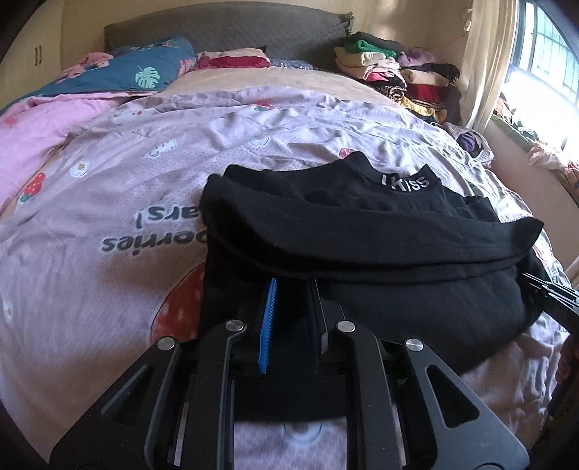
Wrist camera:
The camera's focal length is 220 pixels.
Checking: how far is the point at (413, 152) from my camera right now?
Roughly 38.7 centimetres.
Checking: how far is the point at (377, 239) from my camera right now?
Roughly 14.0 centimetres.
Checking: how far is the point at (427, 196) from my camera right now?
Roughly 25.4 centimetres.
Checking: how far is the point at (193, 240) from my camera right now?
Roughly 17.3 centimetres.
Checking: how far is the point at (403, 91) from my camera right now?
Roughly 120.1 centimetres.
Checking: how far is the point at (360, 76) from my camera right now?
Roughly 121.5 centimetres.
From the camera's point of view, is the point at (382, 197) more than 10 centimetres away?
Yes.
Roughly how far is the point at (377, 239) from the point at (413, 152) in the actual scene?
Roughly 35.6 centimetres.
